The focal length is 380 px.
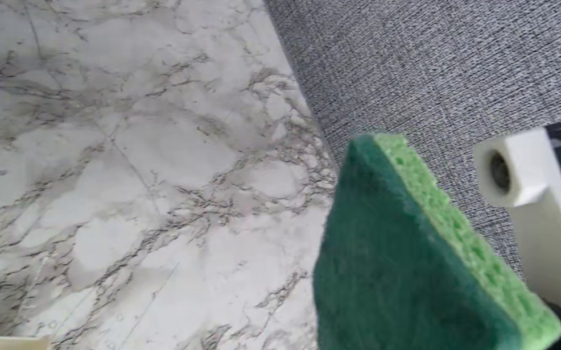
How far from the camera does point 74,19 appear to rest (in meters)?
0.401

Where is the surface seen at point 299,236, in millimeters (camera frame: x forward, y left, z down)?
(528, -27, 79)

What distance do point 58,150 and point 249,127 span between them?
245 mm

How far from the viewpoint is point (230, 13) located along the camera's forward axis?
0.580m

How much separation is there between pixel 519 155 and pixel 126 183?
1.108 ft

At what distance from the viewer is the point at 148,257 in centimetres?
37.4

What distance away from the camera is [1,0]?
14.01 inches

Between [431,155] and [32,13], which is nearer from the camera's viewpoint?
[32,13]

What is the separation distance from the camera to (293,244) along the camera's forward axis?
0.517 m

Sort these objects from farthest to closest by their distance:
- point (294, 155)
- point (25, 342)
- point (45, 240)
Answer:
point (294, 155)
point (45, 240)
point (25, 342)

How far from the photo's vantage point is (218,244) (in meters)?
0.434

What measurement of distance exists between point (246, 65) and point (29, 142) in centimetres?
31.7

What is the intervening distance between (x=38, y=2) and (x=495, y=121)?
1.896 ft

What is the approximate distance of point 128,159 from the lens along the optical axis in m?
0.392

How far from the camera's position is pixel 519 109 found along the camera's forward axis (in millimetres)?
519

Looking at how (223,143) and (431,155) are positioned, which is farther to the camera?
(431,155)

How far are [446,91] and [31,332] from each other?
56.9 centimetres

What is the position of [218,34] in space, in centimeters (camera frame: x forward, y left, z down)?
(54.8, 8.9, -19.0)

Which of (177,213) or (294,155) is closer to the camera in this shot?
(177,213)

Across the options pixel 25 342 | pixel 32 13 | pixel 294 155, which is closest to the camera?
pixel 25 342

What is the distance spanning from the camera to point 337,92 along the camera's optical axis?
0.686 meters

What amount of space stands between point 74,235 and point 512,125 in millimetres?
550

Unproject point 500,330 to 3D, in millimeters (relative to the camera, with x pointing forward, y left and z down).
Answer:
(76, -43, 29)
